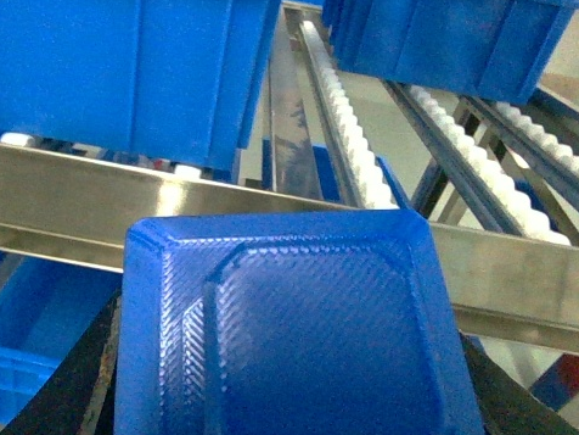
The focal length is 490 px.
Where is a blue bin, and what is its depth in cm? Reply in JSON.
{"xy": [273, 328], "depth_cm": 6.4}
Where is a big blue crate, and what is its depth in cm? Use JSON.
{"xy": [74, 27], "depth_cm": 36.6}
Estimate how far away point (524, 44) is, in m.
0.76
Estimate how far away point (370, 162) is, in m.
0.51
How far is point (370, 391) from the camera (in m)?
0.06
